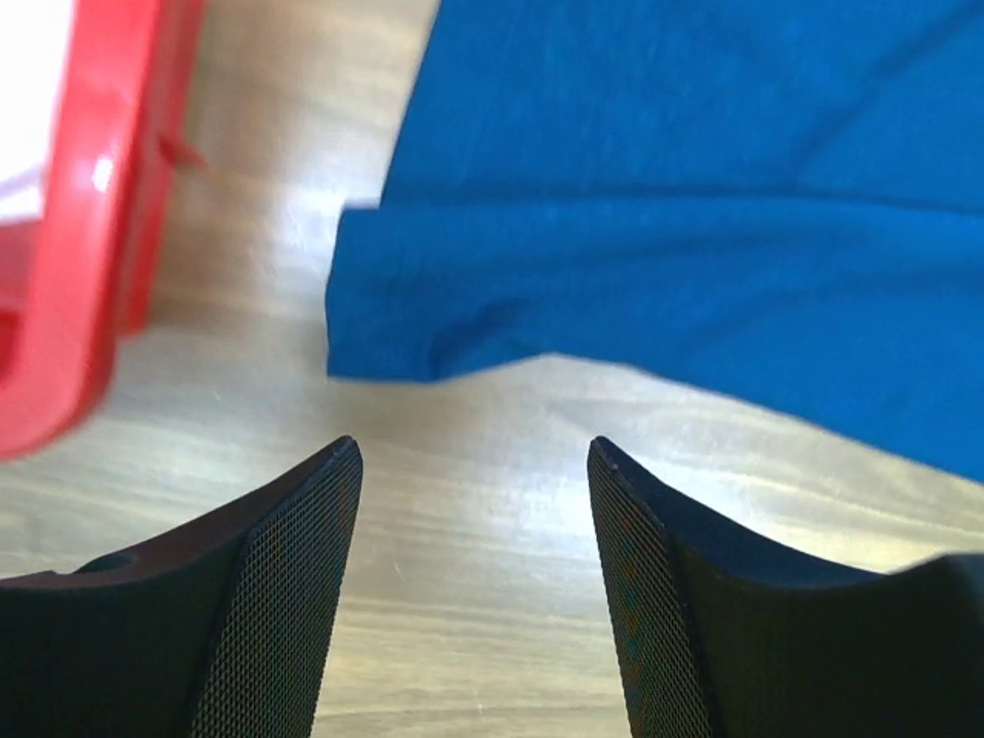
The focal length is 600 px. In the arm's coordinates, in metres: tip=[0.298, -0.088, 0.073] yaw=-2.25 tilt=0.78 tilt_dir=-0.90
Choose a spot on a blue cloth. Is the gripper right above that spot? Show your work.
Blue cloth: pixel (723, 196)
Where the gripper would land: (441, 410)
Error right in the image: about 0.102 m
Error up in the image: about 0.074 m
Image right, in the arm's axes = (cos(yaw), sin(yaw)) = (cos(-2.25), sin(-2.25)) = (-0.628, -0.778)
Image up, in the arm's axes = (-sin(yaw), cos(yaw)) = (0.778, -0.628)
Move = error right * image right + error up * image up = 0.102 * (-0.628, -0.778) + 0.074 * (0.778, -0.628) = (-0.006, -0.126) m
Goal = tip + move = (0.298, -0.088) + (-0.006, -0.126) = (0.292, -0.214) m
Length of the move = sqrt((-0.006)^2 + (-0.126)^2) = 0.126 m
Lined up (within 0.02 m)? 0.126 >= 0.02, so no
